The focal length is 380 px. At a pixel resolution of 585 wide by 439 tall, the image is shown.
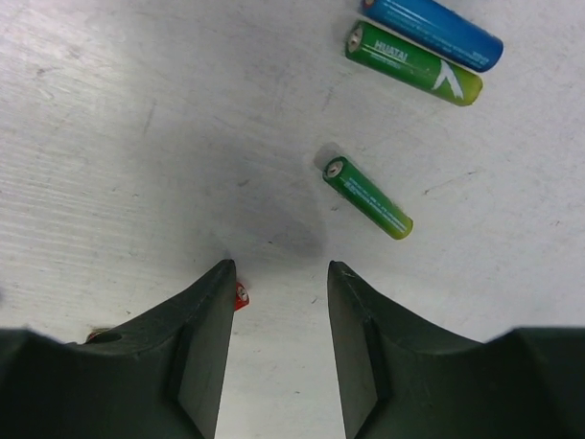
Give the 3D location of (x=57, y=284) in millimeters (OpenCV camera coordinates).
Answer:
(-87, 24, 137)

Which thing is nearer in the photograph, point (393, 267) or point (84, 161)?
point (84, 161)

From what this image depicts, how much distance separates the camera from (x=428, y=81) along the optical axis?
0.109 m

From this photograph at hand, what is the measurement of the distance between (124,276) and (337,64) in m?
0.107

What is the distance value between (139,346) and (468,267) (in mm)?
162

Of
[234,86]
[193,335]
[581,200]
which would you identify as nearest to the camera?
[193,335]

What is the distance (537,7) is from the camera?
0.111m

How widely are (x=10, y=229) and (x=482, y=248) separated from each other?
188 millimetres

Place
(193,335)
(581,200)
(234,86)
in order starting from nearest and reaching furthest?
(193,335)
(234,86)
(581,200)

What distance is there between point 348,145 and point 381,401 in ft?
0.272

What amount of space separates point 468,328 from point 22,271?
0.718 ft

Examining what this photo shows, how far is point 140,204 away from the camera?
0.408 ft

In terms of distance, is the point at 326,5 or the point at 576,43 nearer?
the point at 326,5

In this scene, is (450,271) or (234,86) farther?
(450,271)

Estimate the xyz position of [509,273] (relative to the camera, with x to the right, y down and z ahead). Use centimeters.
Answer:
(11.0, 2.8, 19.2)

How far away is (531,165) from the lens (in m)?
0.150

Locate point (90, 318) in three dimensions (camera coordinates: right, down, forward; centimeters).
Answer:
(-8.2, 4.1, 15.2)

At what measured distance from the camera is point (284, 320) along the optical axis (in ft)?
0.583

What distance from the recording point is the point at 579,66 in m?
0.127

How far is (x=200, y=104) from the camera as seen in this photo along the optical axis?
10.9cm

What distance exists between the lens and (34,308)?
142 millimetres

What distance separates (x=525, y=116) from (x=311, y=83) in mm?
81

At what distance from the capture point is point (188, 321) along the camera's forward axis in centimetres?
8.2
